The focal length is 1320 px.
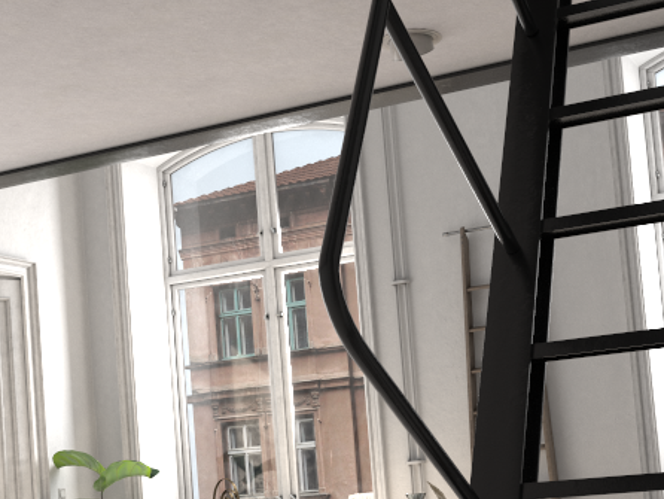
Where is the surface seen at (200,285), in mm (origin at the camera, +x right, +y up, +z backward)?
(-970, -268, -9784)

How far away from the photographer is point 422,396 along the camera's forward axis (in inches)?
329

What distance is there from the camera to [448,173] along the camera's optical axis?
27.8 feet

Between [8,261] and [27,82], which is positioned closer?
[27,82]

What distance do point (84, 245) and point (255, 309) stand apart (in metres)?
1.33

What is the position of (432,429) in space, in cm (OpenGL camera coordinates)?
(64, -114, -829)

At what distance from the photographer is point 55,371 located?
915 cm

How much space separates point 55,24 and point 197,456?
6.45m

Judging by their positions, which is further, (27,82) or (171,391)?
(171,391)

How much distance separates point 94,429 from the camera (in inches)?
371

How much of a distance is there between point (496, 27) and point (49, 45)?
1236 millimetres

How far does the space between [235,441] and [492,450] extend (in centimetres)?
768

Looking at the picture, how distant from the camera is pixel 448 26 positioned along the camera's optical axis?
3.75 meters

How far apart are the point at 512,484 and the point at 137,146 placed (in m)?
3.00

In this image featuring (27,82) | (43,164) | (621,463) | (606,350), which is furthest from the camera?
(621,463)

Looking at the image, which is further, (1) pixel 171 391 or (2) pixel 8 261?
(1) pixel 171 391

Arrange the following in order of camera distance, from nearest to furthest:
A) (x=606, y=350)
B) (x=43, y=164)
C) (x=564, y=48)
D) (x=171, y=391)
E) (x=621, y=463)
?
(x=606, y=350) < (x=564, y=48) < (x=43, y=164) < (x=621, y=463) < (x=171, y=391)

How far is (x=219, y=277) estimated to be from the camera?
382 inches

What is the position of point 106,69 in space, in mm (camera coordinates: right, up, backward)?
(-649, 514, -3899)

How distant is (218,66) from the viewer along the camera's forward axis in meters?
3.94

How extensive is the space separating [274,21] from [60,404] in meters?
6.01

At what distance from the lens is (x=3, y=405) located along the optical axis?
28.7 ft

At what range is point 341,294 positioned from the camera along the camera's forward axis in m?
1.53
